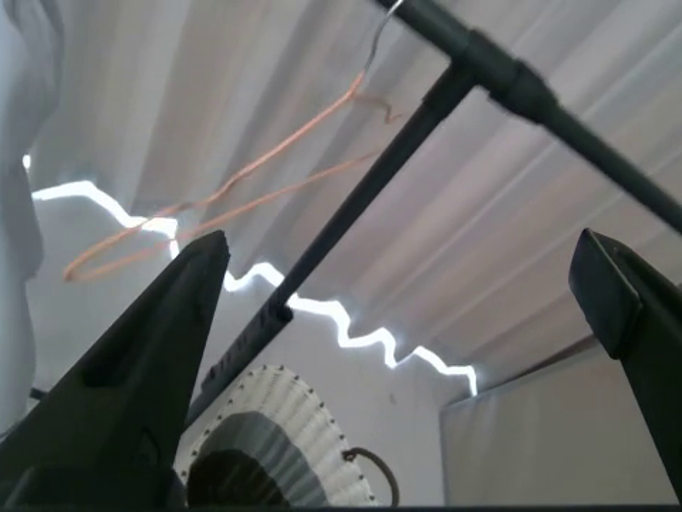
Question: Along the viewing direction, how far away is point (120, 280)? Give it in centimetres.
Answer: 130.6

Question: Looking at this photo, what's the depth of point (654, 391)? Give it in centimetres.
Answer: 12.6

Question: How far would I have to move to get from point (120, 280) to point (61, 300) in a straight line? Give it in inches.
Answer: 6.1

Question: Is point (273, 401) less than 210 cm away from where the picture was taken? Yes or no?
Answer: yes

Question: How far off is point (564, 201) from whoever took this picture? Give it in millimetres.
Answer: 1031

